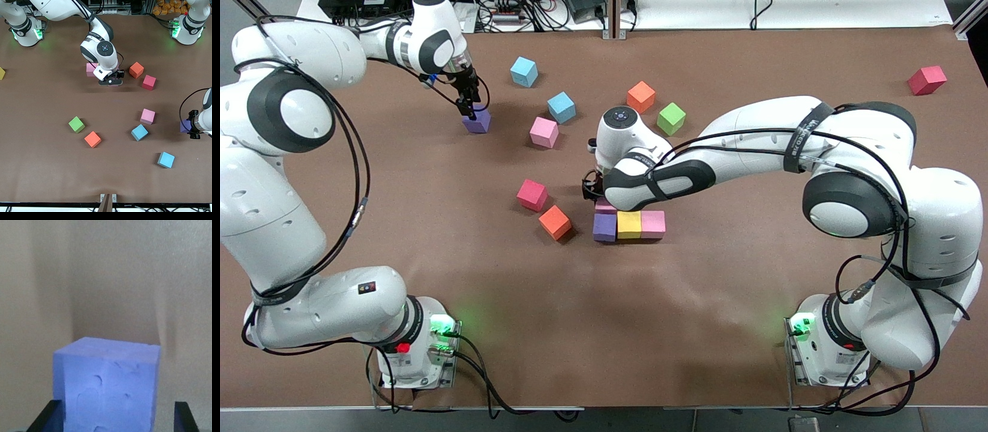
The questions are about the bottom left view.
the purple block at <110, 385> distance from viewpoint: 15 cm
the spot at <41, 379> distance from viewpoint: 23 cm
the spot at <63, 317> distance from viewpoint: 22 cm
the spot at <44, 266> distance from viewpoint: 21 cm
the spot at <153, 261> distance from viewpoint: 19 cm
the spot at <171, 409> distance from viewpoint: 21 cm
